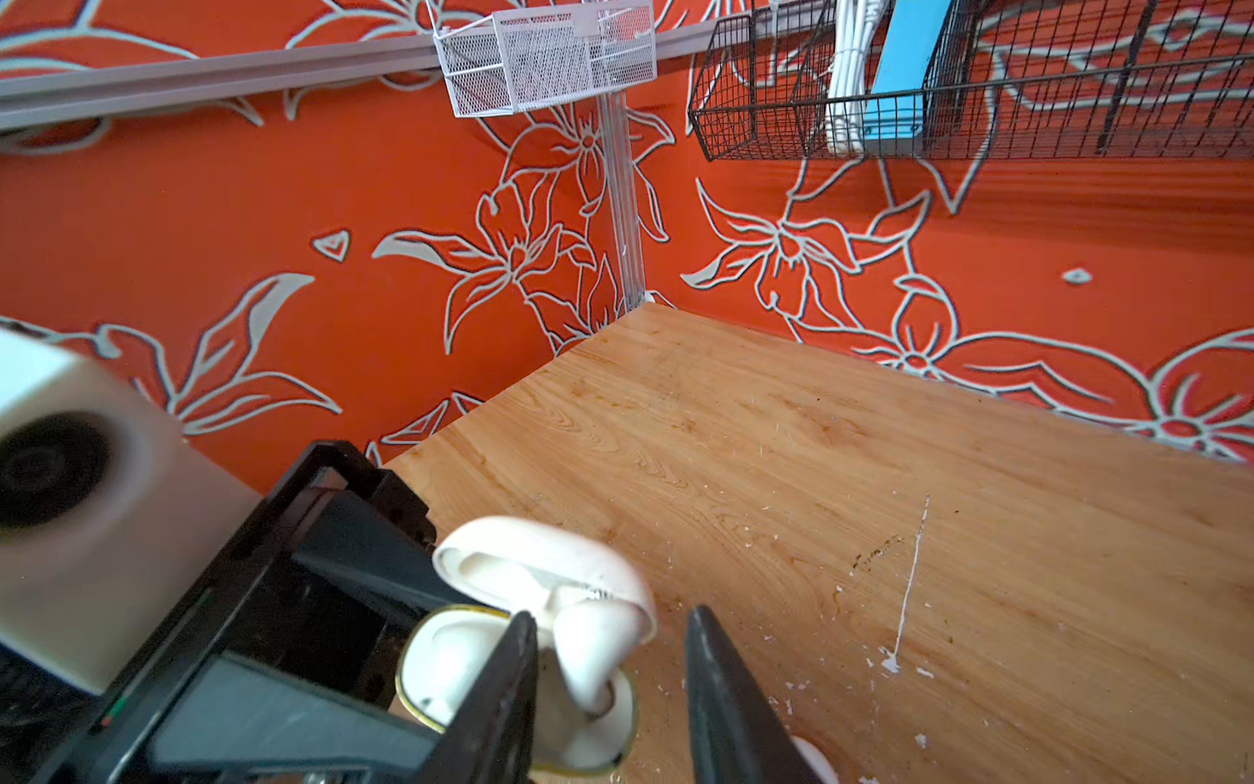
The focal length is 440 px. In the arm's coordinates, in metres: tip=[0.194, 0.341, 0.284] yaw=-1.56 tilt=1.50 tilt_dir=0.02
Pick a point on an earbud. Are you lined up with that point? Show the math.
Earbud: pixel (598, 627)
Where the gripper would land if lowered straight down: (606, 629)
Offset right in the image ≈ -0.001 m
Offset up in the image ≈ -0.003 m
Image right, in the arm's axes = (cos(yaw), sin(yaw)) = (cos(-1.56), sin(-1.56)) = (0.011, -1.000)
Image up, in the arm's axes = (-sin(yaw), cos(yaw)) = (1.000, 0.011)
Move = offset right * image right + offset up * image up = -0.001 * (0.011, -1.000) + (-0.003) * (1.000, 0.011) = (-0.003, 0.001) m
Target = tip + move = (0.194, 0.341) + (-0.003, 0.001) = (0.191, 0.342) m
Length of the move = sqrt((-0.003)^2 + 0.001^2) = 0.003 m
Lined up (within 0.02 m)? 0.003 < 0.02, so yes
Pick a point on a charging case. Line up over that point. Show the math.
Charging case: pixel (511, 562)
Where the gripper would land if lowered straight down: (606, 629)
Offset right in the image ≈ -0.020 m
Offset up in the image ≈ 0.012 m
Image right, in the arm's axes = (cos(yaw), sin(yaw)) = (cos(-1.56), sin(-1.56)) = (0.011, -1.000)
Image up, in the arm's axes = (-sin(yaw), cos(yaw)) = (1.000, 0.011)
Move = offset right * image right + offset up * image up = -0.020 * (0.011, -1.000) + 0.012 * (1.000, 0.011) = (0.012, 0.020) m
Target = tip + move = (0.194, 0.341) + (0.012, 0.020) = (0.206, 0.361) m
Length of the move = sqrt(0.012^2 + 0.020^2) = 0.023 m
Lined up to begin with (within 0.02 m)? 0.023 >= 0.02, so no
